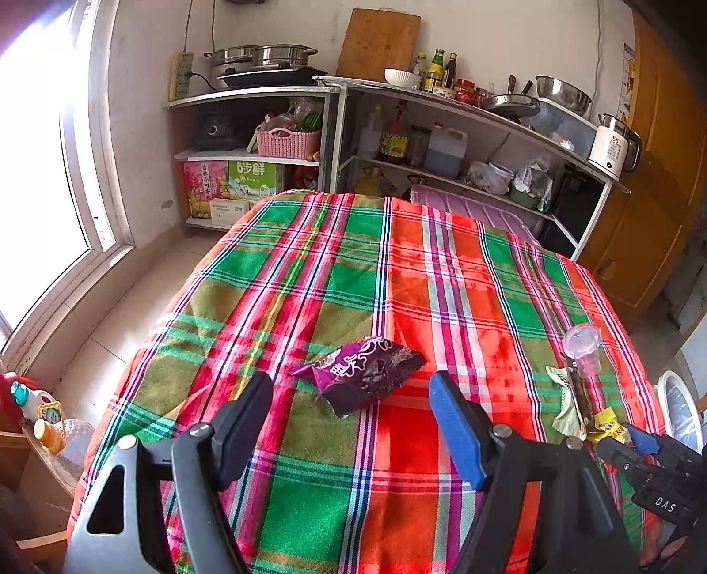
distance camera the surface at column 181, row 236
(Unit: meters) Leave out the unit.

1.11

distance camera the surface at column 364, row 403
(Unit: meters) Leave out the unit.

0.13

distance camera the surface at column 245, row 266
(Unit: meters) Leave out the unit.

0.24

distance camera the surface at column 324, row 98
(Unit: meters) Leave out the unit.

0.66

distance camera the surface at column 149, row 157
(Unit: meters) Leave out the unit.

0.74

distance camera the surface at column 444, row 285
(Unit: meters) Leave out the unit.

0.26

